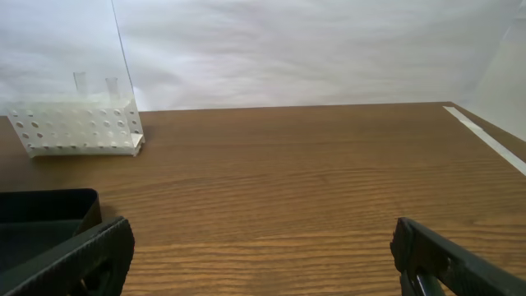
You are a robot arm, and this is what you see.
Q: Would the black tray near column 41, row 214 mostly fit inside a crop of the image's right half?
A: No.
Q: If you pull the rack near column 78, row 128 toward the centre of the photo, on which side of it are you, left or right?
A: Right.
